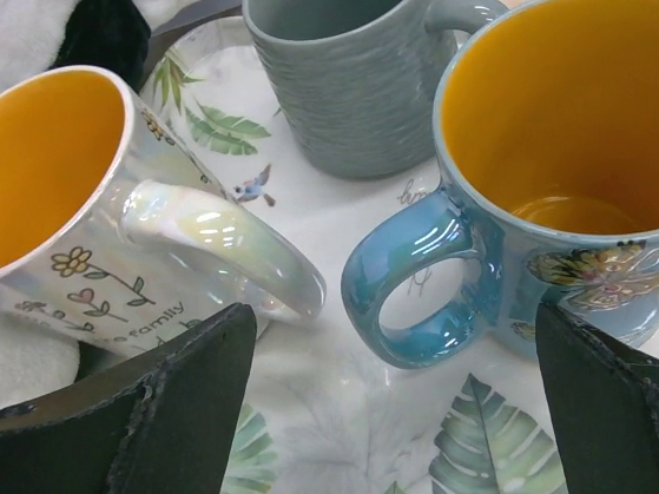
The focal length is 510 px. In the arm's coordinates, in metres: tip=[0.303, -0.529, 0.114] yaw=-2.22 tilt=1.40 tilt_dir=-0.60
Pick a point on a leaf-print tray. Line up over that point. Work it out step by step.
Leaf-print tray: pixel (382, 452)
Where the gripper would land: (392, 321)
Offset right in the image ≈ -0.028 m
Offset up in the image ≈ -0.023 m
Image right, in the arm's axes = (cos(yaw), sin(yaw)) = (cos(-2.22), sin(-2.22)) = (-0.605, -0.797)
Image up, in the arm's axes = (-sin(yaw), cos(yaw)) = (0.797, -0.605)
Move = offset right × image right + offset up × image up = -0.028 × (-0.605, -0.797) + (-0.023) × (0.797, -0.605) = (-0.001, 0.036) m
Target = tip + move = (0.303, -0.529) + (-0.001, 0.036) = (0.302, -0.493) m
Distance to move = √((-0.001)² + 0.036²) = 0.036 m
Lined up before moving (within 0.02 m)? 0.036 ≥ 0.02, so no
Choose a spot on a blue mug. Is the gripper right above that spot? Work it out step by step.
Blue mug: pixel (614, 101)
Where the gripper would land: (392, 321)
Offset right in the image ≈ 0.076 m
Offset up in the image ≈ 0.073 m
Image right, in the arm's axes = (cos(yaw), sin(yaw)) = (cos(-2.22), sin(-2.22)) = (-0.605, -0.797)
Image up, in the arm's axes = (-sin(yaw), cos(yaw)) = (0.797, -0.605)
Move = offset right × image right + offset up × image up = 0.076 × (-0.605, -0.797) + 0.073 × (0.797, -0.605) = (0.012, -0.105) m
Target = tip + move = (0.303, -0.529) + (0.012, -0.105) = (0.315, -0.634) m
Distance to move = √(0.012² + (-0.105)²) = 0.106 m
Lined up (within 0.02 m)? 0.106 ≥ 0.02, so no
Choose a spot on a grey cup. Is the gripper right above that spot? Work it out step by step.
Grey cup: pixel (305, 24)
Where the gripper would land: (392, 321)
Offset right in the image ≈ -0.057 m
Offset up in the image ≈ 0.190 m
Image right, in the arm's axes = (cos(yaw), sin(yaw)) = (cos(-2.22), sin(-2.22)) = (-0.605, -0.797)
Image up, in the arm's axes = (-sin(yaw), cos(yaw)) = (0.797, -0.605)
Move = offset right × image right + offset up × image up = -0.057 × (-0.605, -0.797) + 0.190 × (0.797, -0.605) = (0.186, -0.070) m
Target = tip + move = (0.303, -0.529) + (0.186, -0.070) = (0.489, -0.599) m
Distance to move = √(0.186² + (-0.070)²) = 0.199 m
Lined up (within 0.02 m)? 0.199 ≥ 0.02, so no
